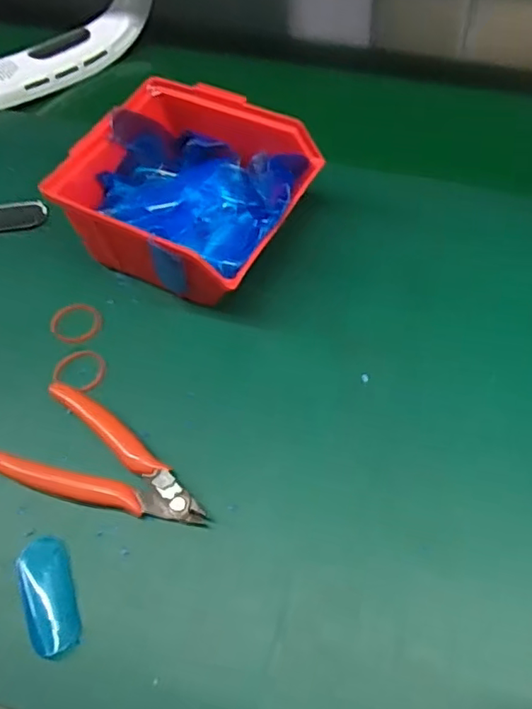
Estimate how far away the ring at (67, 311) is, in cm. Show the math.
Edges: (49, 323), (103, 323)
Real size: about 3.5 cm
Size in pixels = 103 - 49 = 54 px
Focal length: about 560 px
Depth = focal length * real size / size in pixels = 560 * 3.5 / 54 = 36.3 cm
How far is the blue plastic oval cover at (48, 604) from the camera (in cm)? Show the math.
Edges: (37, 537), (60, 657)
Real size: about 6.0 cm
Size in pixels = sqrt((60 - 37)^2 + (657 - 537)^2) = 122 px
Depth = focal length * real size / size in pixels = 560 * 6.0 / 122 = 27.5 cm
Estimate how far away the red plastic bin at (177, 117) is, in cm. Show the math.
Edges: (238, 93), (112, 268)
Real size: about 14.1 cm
Size in pixels = sqrt((238 - 112)^2 + (268 - 93)^2) = 216 px
Depth = focal length * real size / size in pixels = 560 * 14.1 / 216 = 36.6 cm
